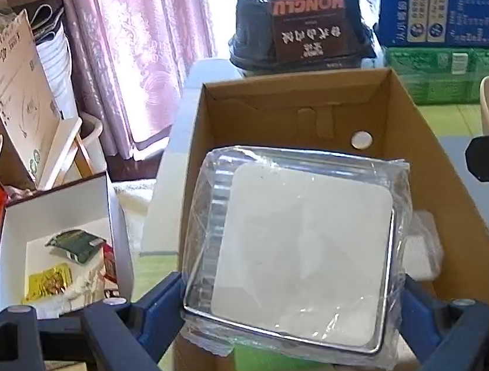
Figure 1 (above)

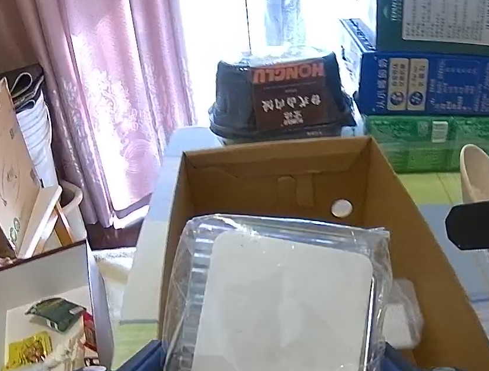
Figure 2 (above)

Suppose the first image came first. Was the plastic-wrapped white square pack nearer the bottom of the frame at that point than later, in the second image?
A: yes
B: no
B
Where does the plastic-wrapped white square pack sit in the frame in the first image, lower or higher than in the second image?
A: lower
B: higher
B
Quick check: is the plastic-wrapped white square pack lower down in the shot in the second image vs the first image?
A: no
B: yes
B
